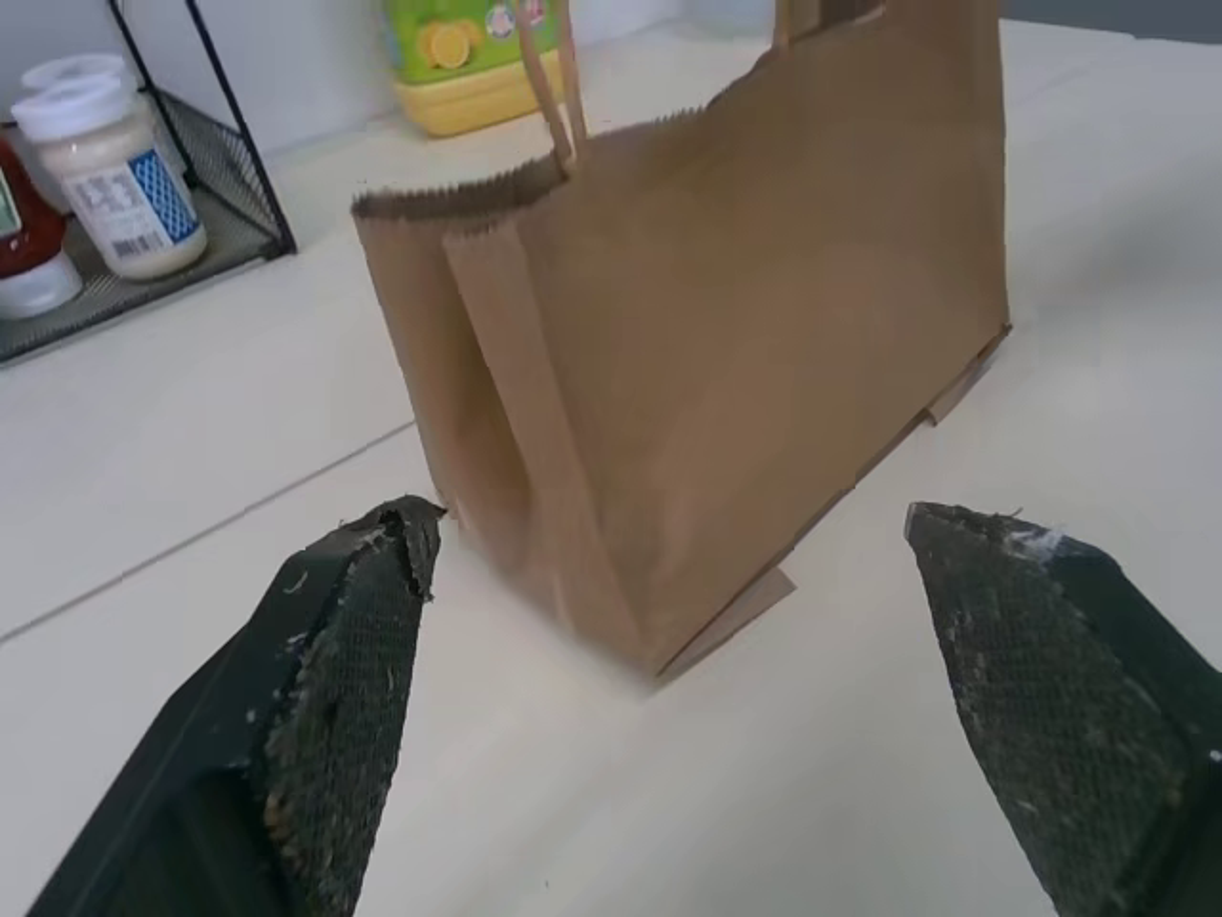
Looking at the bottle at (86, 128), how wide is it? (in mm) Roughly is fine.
55 millimeters.
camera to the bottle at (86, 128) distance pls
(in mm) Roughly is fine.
400 millimeters.
